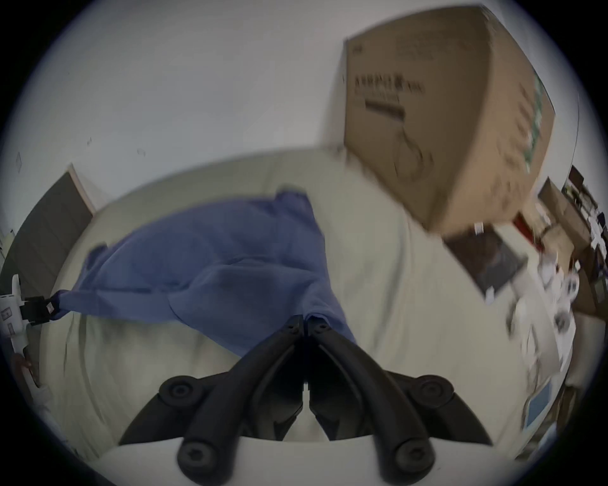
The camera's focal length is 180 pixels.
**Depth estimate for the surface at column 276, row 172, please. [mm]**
513 mm

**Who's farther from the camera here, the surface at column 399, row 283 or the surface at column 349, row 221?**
the surface at column 349, row 221

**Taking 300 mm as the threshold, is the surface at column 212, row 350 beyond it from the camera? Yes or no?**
no

